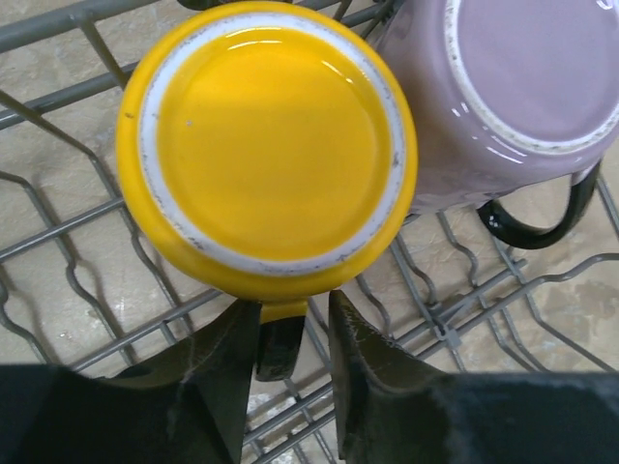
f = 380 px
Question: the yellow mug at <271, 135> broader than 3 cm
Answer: yes

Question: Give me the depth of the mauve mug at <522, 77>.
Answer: 11.5 cm

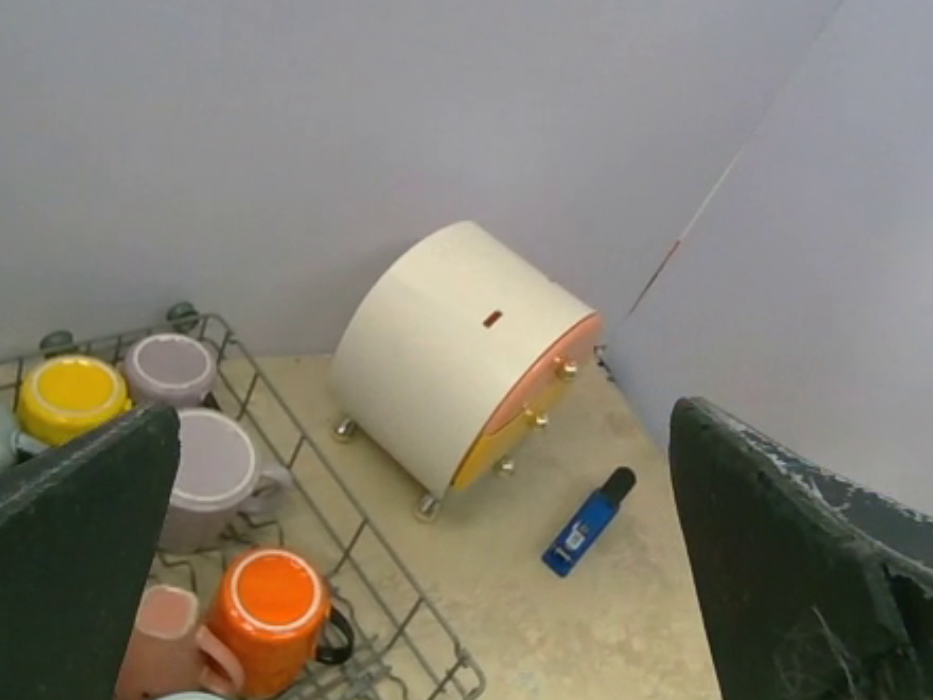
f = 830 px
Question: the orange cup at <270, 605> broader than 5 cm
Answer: yes

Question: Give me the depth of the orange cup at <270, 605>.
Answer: 62.1 cm

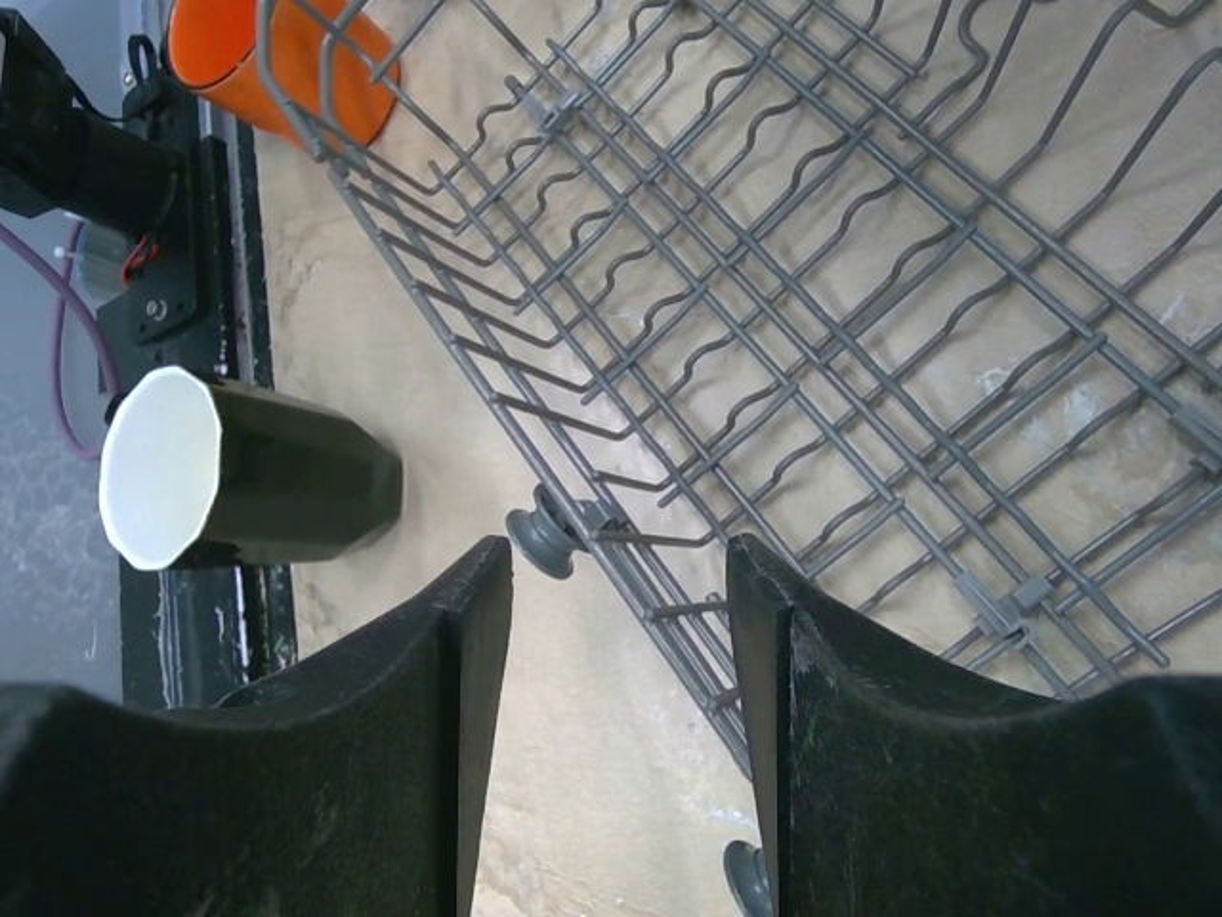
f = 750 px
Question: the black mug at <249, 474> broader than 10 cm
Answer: no

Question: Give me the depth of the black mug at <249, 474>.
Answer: 29.8 cm

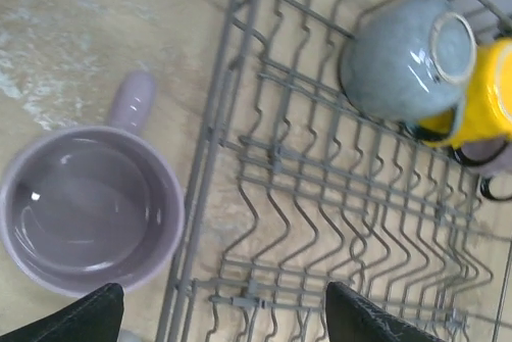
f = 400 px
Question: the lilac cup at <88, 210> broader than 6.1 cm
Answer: yes

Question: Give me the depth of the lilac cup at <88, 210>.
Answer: 27.7 cm

